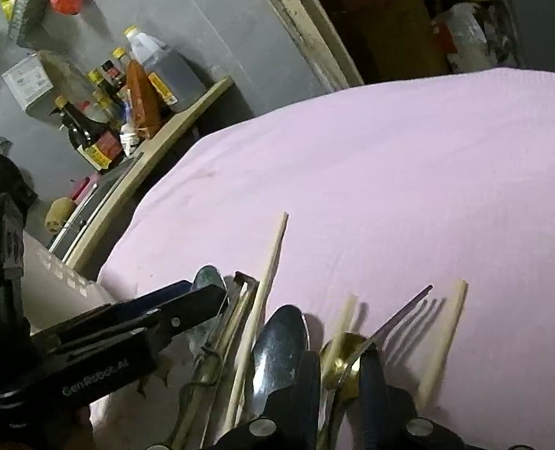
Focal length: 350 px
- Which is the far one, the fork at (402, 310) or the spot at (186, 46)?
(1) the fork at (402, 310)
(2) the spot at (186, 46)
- (2) the spot at (186, 46)
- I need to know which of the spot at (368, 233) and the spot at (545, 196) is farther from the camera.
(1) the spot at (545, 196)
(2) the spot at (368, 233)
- (2) the spot at (368, 233)
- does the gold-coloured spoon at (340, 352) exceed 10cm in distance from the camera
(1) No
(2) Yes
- (2) Yes
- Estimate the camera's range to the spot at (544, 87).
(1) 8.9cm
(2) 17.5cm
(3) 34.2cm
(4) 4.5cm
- (2) 17.5cm
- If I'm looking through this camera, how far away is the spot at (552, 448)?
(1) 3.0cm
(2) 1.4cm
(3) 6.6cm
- (3) 6.6cm
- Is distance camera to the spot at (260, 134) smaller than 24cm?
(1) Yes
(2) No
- (2) No
